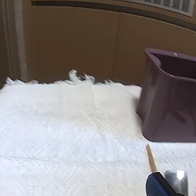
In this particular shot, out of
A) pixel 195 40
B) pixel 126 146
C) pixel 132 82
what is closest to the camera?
pixel 126 146

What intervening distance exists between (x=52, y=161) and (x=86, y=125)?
79 mm

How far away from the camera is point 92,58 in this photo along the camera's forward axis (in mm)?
873

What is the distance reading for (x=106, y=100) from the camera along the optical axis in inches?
12.88

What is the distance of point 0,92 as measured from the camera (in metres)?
0.320

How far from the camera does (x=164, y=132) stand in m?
0.247

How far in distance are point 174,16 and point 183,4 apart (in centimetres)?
6.8

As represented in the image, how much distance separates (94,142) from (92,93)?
0.116 m

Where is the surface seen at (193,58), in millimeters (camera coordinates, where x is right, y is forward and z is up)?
(160, 277, 69)

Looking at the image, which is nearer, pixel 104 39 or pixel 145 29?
pixel 145 29

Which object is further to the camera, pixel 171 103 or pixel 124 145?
pixel 124 145

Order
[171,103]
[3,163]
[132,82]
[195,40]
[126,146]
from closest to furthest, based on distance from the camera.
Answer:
[3,163]
[171,103]
[126,146]
[195,40]
[132,82]

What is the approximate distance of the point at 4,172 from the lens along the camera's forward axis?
0.183 metres

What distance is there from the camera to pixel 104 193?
18.2 centimetres

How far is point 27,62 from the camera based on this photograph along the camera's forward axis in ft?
3.349

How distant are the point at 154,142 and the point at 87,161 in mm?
105

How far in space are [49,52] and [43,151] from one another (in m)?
0.803

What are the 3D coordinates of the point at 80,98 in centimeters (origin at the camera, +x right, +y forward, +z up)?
(-3.0, 32.3, -0.1)

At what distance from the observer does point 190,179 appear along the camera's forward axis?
0.207 m

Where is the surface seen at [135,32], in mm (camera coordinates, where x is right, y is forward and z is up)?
(162, 738, 272)

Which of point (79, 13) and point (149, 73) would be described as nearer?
point (149, 73)

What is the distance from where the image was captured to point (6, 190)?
16.5cm

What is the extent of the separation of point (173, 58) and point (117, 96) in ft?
0.411
